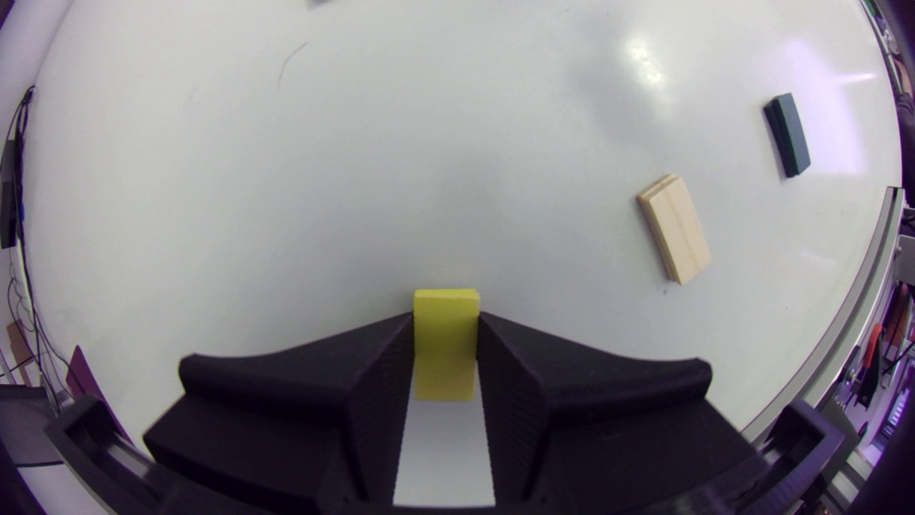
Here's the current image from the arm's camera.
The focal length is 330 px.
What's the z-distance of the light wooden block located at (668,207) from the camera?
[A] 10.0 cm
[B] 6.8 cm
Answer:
[A]
